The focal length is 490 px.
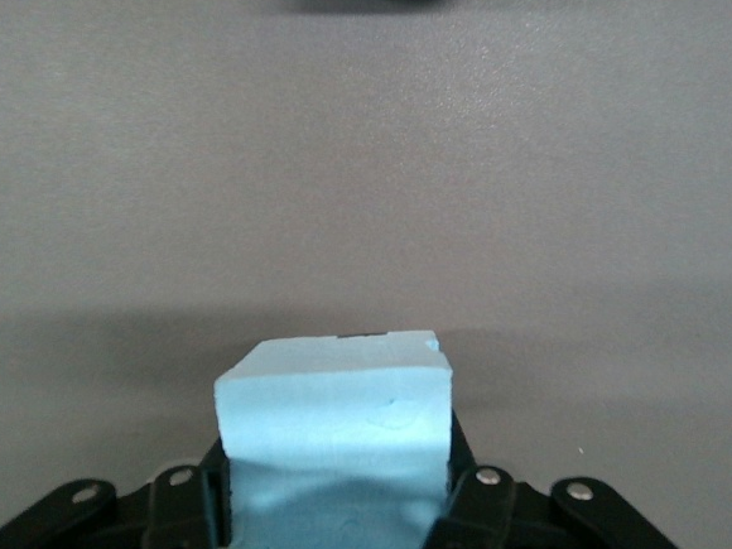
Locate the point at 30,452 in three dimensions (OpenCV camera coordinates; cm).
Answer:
(-15.0, 8.0, 21.9)

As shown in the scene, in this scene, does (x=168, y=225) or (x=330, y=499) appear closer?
(x=330, y=499)

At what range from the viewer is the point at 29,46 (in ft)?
0.648

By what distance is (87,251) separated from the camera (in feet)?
0.685

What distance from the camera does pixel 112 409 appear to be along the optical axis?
0.218 metres

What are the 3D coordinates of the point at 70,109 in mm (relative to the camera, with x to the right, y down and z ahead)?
(-123, -69, 201)

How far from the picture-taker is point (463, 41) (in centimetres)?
20.3

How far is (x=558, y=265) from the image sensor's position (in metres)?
0.216

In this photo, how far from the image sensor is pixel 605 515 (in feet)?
0.323

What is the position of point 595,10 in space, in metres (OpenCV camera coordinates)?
(0.097, -0.112, 0.203)

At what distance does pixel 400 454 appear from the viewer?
128 mm

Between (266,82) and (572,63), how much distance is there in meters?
0.130

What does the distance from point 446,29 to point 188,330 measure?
0.556 ft

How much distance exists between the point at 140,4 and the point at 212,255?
0.351 feet

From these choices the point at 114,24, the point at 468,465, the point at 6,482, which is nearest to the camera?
the point at 468,465

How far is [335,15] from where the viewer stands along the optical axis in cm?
20.0

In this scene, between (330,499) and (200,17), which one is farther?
(200,17)

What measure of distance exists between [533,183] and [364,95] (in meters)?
0.082

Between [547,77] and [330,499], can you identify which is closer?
[330,499]

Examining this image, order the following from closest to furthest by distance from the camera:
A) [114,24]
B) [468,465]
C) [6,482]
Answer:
[468,465] → [114,24] → [6,482]

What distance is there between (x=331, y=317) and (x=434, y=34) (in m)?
0.128

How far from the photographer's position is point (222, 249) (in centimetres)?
21.1

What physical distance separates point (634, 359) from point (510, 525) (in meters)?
0.155
